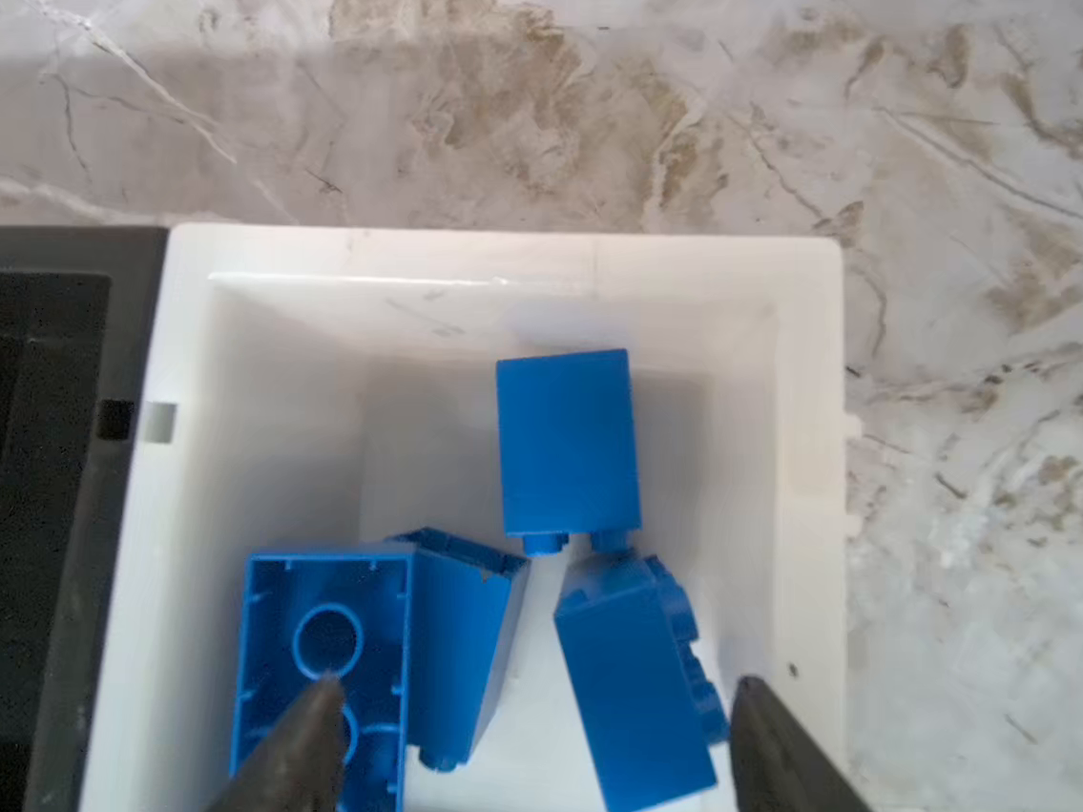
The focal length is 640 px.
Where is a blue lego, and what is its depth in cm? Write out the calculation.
Position in the image: (648, 702)
Opposite edges: (576, 695), (697, 660)
Span in the image = sqrt((697 - 576)^2 + (695 - 660)^2) = 126 px
True span ≈ 2.2 cm
Distance = focal length * true span / span in the image = 640 * 2.2 / 126 = 11.2 cm
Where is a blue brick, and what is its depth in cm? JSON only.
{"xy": [323, 603], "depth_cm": 12.4}
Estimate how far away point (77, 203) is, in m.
0.220
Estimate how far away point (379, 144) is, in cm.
20.6
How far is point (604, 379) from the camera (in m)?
0.148
